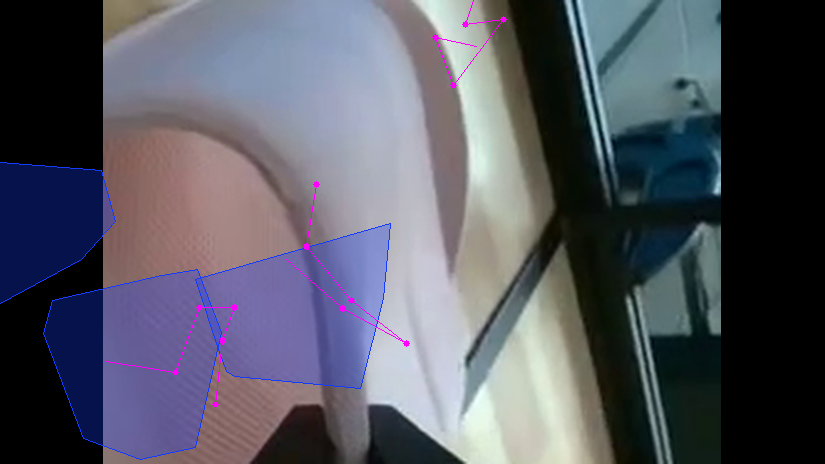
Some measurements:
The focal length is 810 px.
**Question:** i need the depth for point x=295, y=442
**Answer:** 9.0 cm

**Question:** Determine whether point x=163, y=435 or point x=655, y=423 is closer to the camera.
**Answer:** point x=163, y=435

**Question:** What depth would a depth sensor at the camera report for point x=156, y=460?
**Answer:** 14.3 cm

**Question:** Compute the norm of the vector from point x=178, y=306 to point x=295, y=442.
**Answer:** 6.5 cm

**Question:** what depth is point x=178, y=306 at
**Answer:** 14.7 cm

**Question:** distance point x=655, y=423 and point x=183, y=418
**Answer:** 28.7 cm

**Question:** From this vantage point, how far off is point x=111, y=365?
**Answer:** 13.8 cm

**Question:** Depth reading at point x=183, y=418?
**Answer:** 14.8 cm

